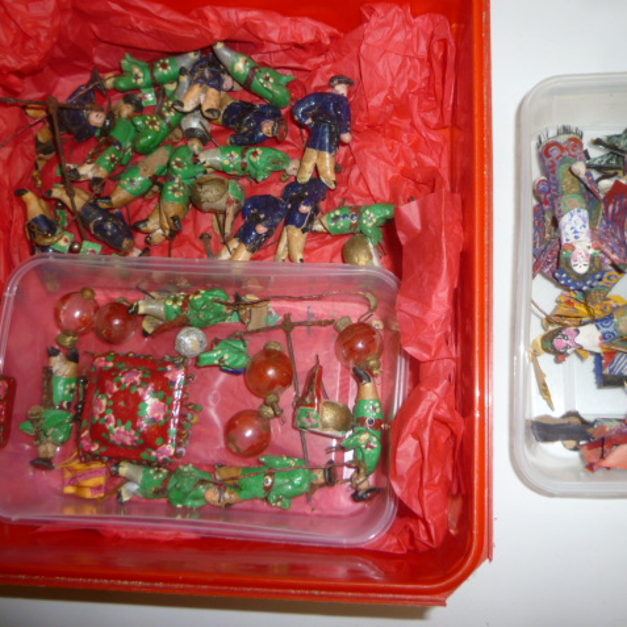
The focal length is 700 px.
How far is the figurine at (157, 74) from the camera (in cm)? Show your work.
Endpoints: (103, 83), (200, 52)
Real size ≈ 5.2 cm
Size in pixels = √((200 - 103)² + (83 - 52)²) = 102 px
Distance from the camera = focal length · real size / size in pixels = 700 · 5.2 / 102 = 35.7 cm
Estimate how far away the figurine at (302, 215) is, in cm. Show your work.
Endpoints: (311, 178), (281, 261)
Real size ≈ 4.3 cm
Size in pixels = √((311 - 281)² + (261 - 178)²) = 88 px
Distance from the camera = focal length · real size / size in pixels = 700 · 4.3 / 88 = 34.2 cm
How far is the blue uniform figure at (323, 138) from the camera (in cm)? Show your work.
Endpoints: (334, 75), (333, 189)
Real size ≈ 5.5 cm
Size in pixels = √((334 - 333)² + (189 - 75)²) = 114 px
Distance from the camera = focal length · real size / size in pixels = 700 · 5.5 / 114 = 33.8 cm
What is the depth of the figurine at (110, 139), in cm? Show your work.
Endpoints: (137, 94), (73, 180)
Real size ≈ 5.4 cm
Size in pixels = √((137 - 73)² + (180 - 94)²) = 107 px
Distance from the camera = focal length · real size / size in pixels = 700 · 5.4 / 107 = 35.3 cm
